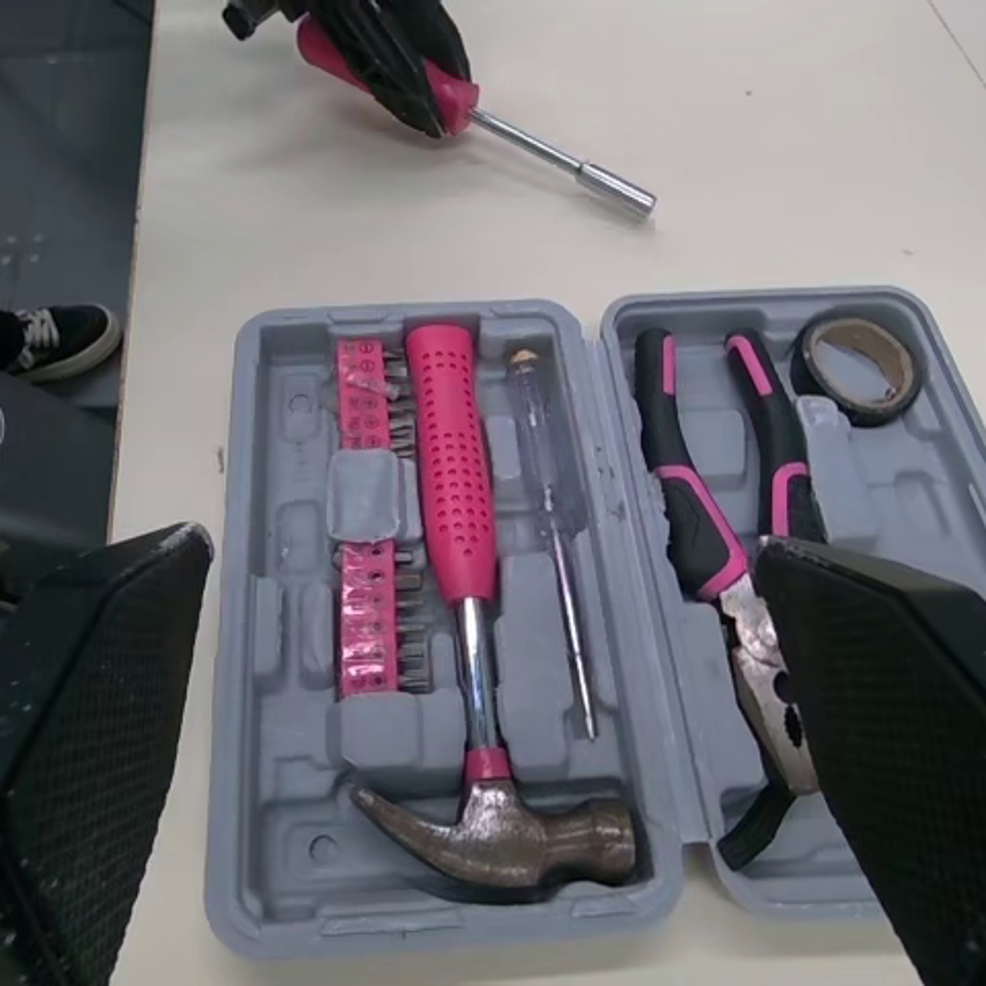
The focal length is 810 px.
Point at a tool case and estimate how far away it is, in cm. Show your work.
Pixel: (915, 491)
Edge pixels: (629, 298), (652, 926)
Size in the image = √((652 - 629)² + (926 - 298)²) = 628 px
True size ≈ 19.7 cm
Depth = focal length × true size / size in the image = 810 × 19.7 / 628 = 25.4 cm
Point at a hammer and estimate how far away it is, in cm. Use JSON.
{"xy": [514, 847], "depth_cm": 20.3}
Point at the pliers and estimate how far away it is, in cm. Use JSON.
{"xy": [705, 553], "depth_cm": 24.3}
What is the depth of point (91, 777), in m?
0.066
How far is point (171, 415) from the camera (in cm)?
28.5
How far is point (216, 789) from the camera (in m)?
0.210
